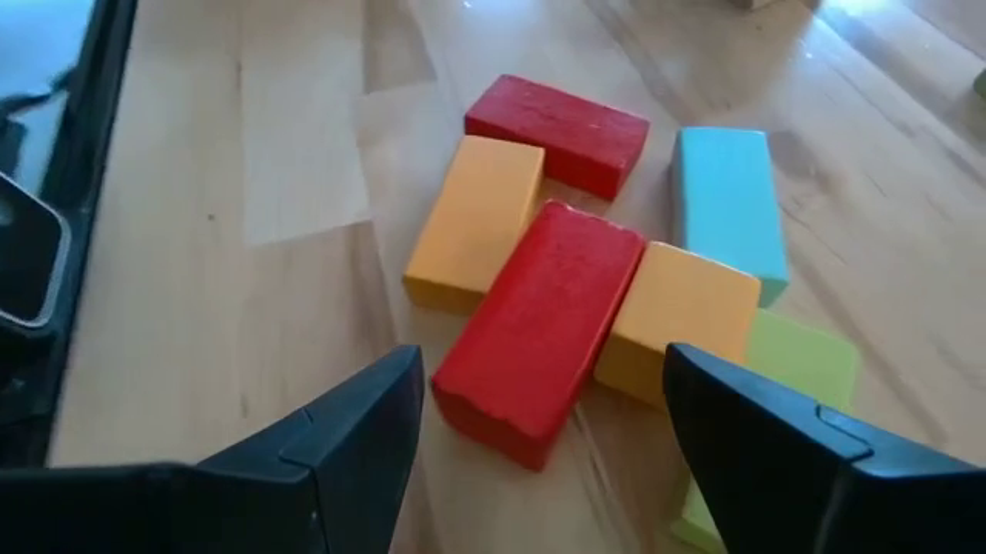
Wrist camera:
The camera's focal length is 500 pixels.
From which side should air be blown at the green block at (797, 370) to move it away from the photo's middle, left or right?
left

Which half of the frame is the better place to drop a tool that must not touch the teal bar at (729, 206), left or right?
left

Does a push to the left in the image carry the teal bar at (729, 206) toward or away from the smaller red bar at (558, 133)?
toward

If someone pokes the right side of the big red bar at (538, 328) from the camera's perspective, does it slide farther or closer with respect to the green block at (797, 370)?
farther

